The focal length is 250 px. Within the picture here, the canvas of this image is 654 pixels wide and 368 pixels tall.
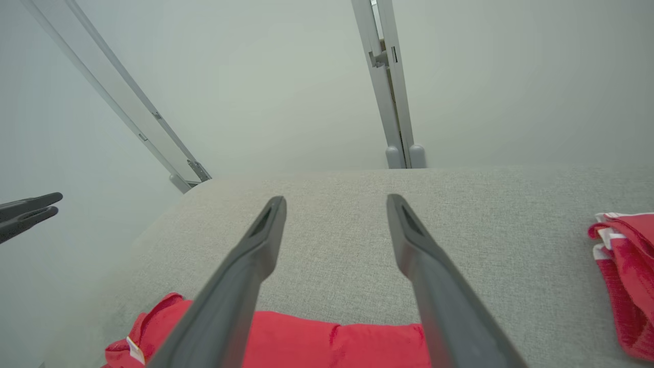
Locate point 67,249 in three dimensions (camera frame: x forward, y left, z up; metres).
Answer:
(0.843, 0.925, -0.236)

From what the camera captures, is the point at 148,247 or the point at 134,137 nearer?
the point at 148,247

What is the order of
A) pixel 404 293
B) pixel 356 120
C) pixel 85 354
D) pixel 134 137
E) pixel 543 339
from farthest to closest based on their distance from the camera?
pixel 134 137, pixel 356 120, pixel 85 354, pixel 404 293, pixel 543 339

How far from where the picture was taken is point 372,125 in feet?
2.35

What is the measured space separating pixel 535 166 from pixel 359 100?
434 mm

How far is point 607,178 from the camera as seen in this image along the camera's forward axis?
0.30 meters

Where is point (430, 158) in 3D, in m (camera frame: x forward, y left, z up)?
(0.715, -0.290, 0.069)

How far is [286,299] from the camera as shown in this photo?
0.31 meters

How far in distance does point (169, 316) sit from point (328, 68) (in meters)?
0.61

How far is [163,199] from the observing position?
114.3 centimetres

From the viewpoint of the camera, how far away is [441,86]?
57.3 cm

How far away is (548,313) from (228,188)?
596 millimetres

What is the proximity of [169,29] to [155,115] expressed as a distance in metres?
0.48

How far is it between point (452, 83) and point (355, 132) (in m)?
0.29

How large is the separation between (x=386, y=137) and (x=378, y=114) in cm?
7.6

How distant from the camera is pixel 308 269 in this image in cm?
33.4

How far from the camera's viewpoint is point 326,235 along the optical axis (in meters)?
0.37

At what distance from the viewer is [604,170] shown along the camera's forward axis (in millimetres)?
311

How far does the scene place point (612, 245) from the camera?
20.1 cm

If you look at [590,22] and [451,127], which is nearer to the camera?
[590,22]

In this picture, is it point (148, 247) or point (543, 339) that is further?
point (148, 247)

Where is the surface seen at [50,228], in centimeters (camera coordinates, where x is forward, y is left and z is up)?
(80.4, 94.6, -15.6)

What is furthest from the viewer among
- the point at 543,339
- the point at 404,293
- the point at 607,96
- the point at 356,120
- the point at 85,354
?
the point at 356,120
